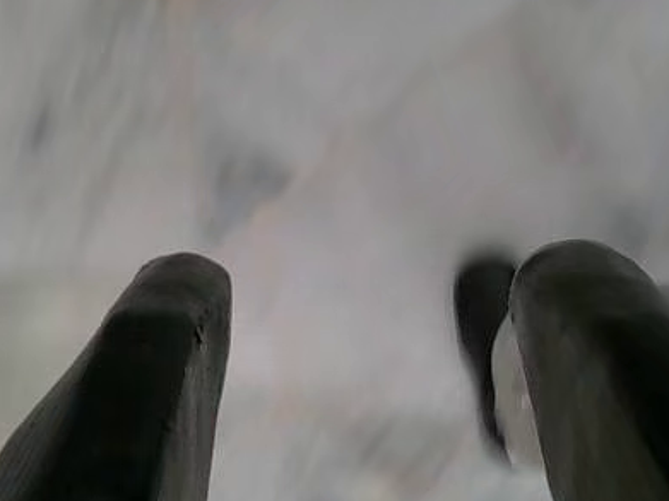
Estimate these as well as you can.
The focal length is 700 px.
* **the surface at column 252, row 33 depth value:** 0.637 metres.
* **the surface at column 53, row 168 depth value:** 0.701 metres.
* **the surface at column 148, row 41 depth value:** 0.658 metres.
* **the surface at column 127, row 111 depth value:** 0.667 metres.
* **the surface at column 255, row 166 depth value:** 0.649 metres.
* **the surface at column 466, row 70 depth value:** 0.620 metres.
